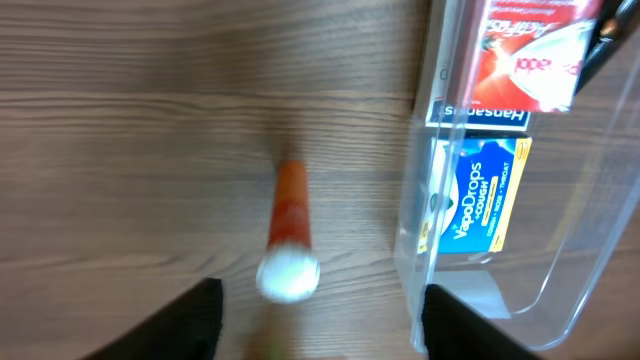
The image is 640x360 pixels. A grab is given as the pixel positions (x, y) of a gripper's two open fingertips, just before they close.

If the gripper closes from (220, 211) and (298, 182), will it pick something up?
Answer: No

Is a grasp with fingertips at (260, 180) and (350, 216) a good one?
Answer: No

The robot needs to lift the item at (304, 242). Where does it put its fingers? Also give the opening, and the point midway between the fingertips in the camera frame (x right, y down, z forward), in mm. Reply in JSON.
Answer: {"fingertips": [[244, 241], [332, 244]], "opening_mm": 54, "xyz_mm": [-20, 38, 200]}

